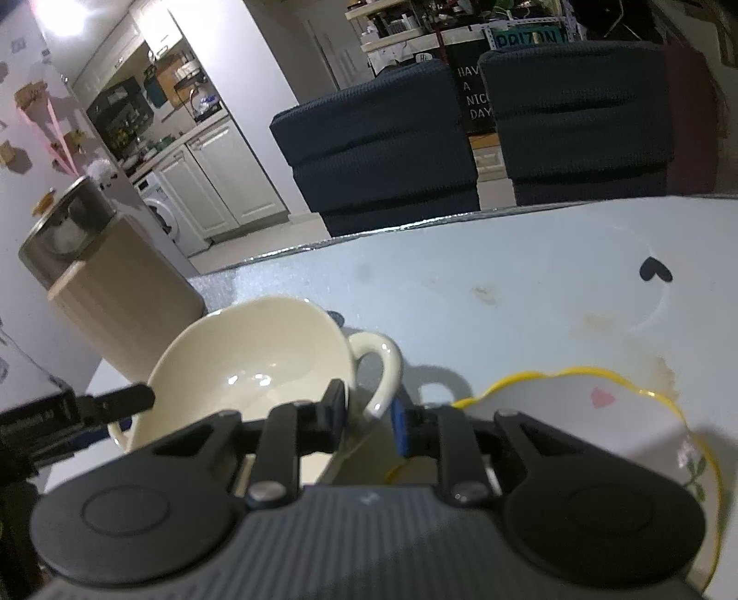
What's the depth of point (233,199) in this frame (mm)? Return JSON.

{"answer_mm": 2230}

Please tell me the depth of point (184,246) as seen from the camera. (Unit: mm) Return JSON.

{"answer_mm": 2644}

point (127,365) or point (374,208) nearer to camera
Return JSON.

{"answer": "point (127,365)"}

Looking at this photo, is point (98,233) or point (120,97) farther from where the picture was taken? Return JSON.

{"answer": "point (120,97)"}

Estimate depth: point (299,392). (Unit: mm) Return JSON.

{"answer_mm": 202}

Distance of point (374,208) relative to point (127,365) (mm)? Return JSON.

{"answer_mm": 595}

